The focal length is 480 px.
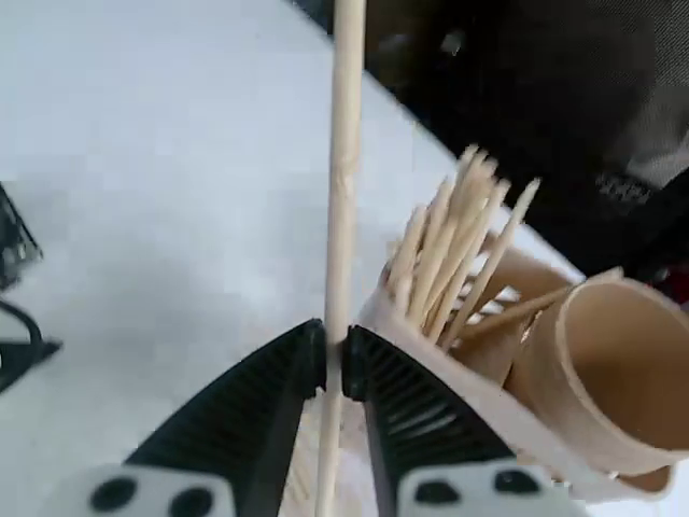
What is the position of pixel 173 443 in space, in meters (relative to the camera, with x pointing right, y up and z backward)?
(-0.032, -0.033, -0.088)

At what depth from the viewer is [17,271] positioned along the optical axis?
0.30 metres

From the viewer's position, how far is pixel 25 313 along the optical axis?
0.937 ft

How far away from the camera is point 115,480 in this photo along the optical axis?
2.97 inches

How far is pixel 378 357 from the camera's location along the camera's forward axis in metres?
0.12

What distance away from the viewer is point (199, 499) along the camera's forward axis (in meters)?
0.07

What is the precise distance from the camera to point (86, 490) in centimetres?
7.3

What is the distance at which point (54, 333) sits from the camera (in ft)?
0.96

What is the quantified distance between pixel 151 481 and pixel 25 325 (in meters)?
0.27

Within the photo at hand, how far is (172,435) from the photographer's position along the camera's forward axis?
8.9 cm

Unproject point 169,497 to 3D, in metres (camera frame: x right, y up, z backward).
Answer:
(-0.028, -0.036, -0.073)

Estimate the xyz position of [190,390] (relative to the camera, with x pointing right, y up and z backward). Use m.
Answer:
(-0.103, -0.083, -0.307)

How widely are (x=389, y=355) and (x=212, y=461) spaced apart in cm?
4.9

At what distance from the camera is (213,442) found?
0.09m
